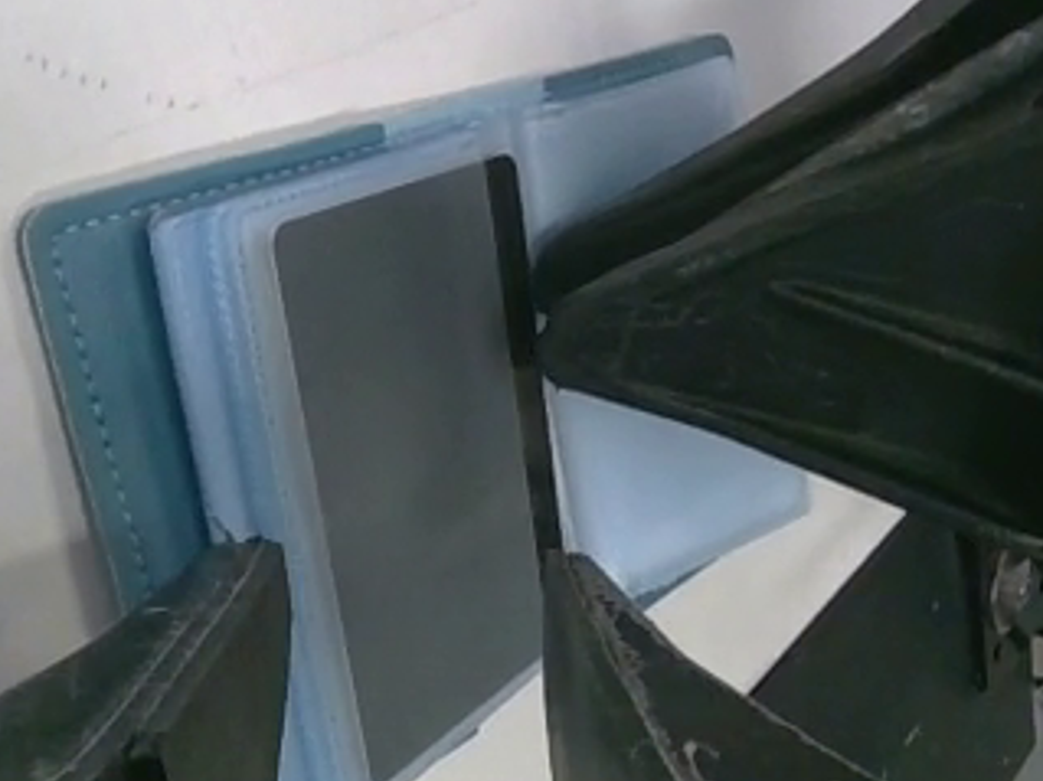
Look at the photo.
**Question:** Let me know the depth of the grey card at (393, 279). Answer in centimetres.
**Answer:** 19 centimetres

**Question:** Determine the length of the grey card at (393, 279). Answer in centimetres.
**Answer:** 8 centimetres

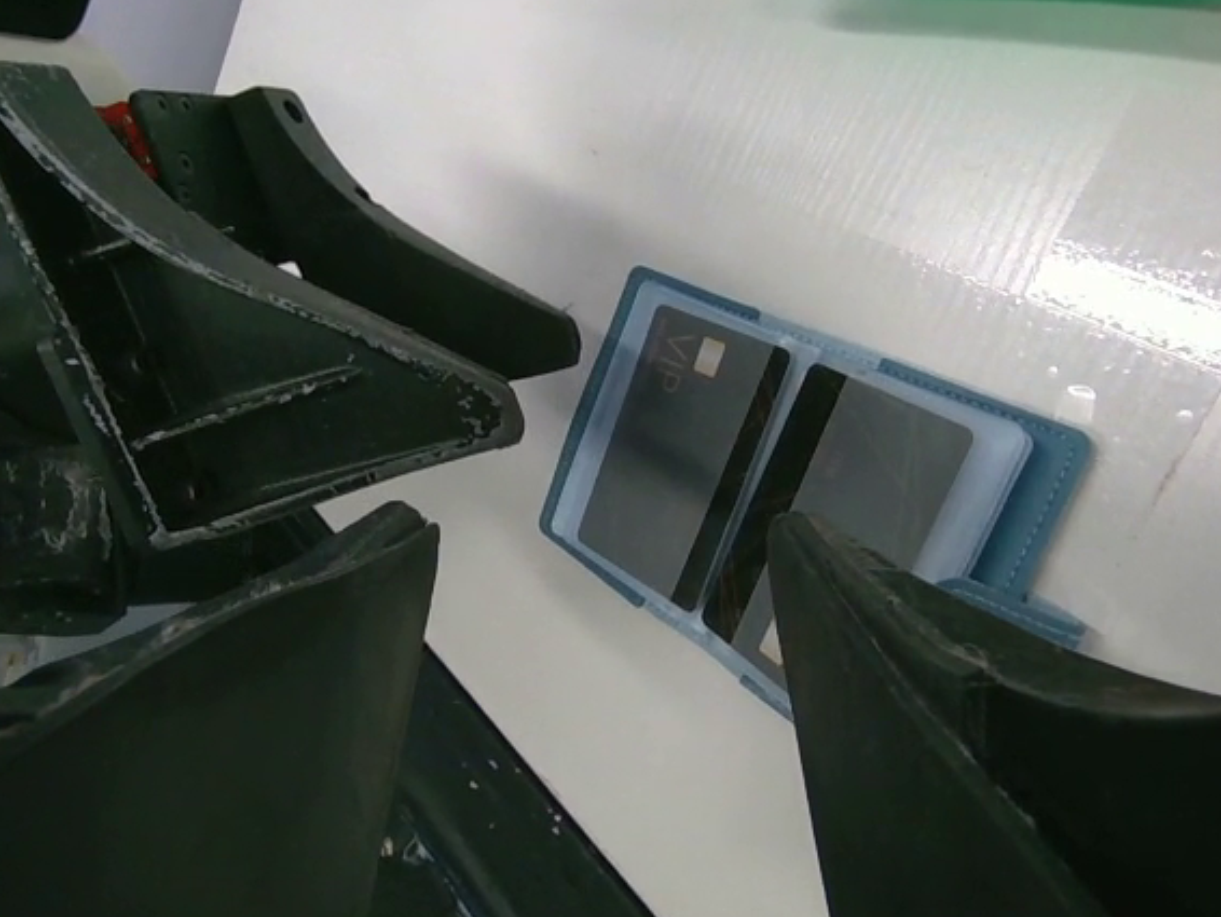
**Question:** Let me know the depth of the dark grey VIP credit card at (702, 389). Answer in centimetres.
**Answer:** 27 centimetres

**Question:** Determine the length of the dark grey VIP credit card at (702, 389). Answer in centimetres.
**Answer:** 9 centimetres

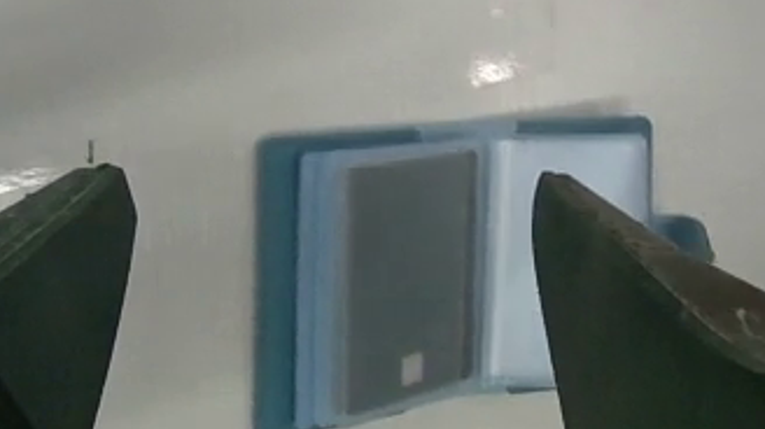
**Question:** Let me know the depth of the dark grey rectangular credit card at (409, 278). Answer in centimetres.
**Answer:** 31 centimetres

**Question:** Determine the length of the dark grey rectangular credit card at (409, 278). Answer in centimetres.
**Answer:** 9 centimetres

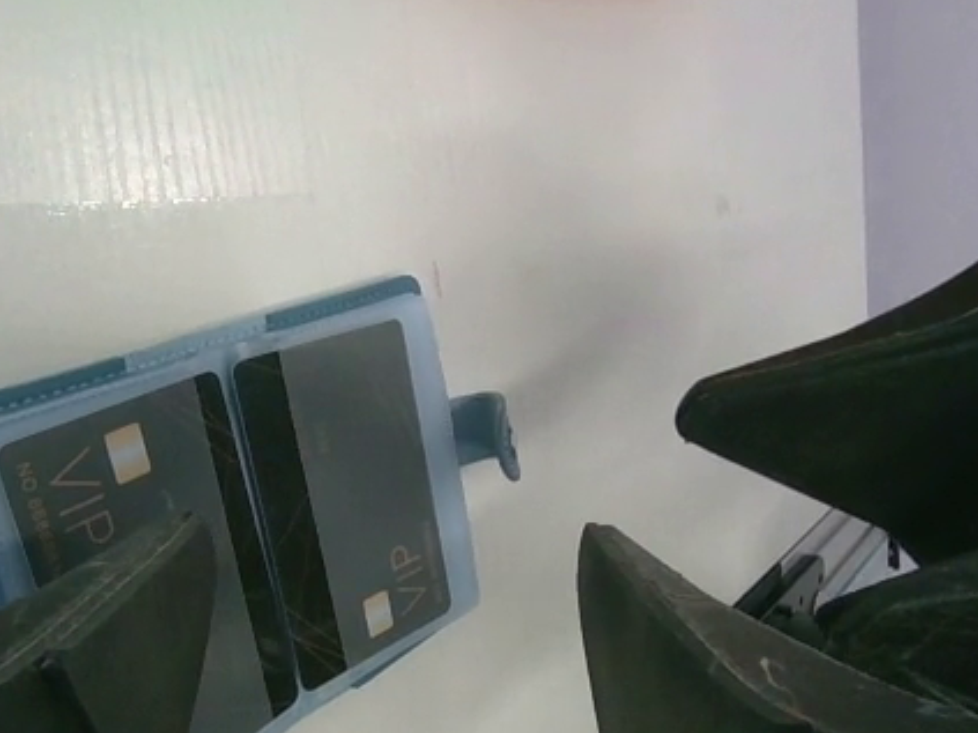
**Question:** Let me know the depth of the dark grey VIP credit card at (336, 449). Answer in centimetres.
**Answer:** 23 centimetres

